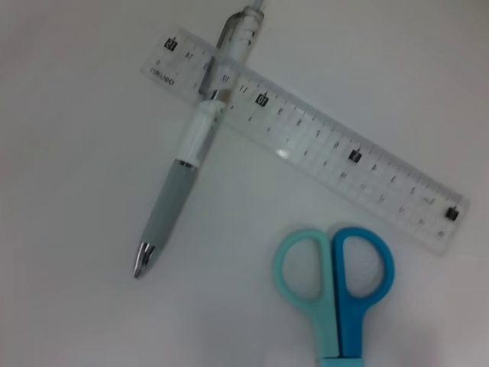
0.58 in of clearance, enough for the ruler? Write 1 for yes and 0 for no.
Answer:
0
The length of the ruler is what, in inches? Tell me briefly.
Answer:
6.4 in.
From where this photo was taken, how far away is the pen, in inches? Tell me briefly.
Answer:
Roughly 8.8 in from the viewpoint.
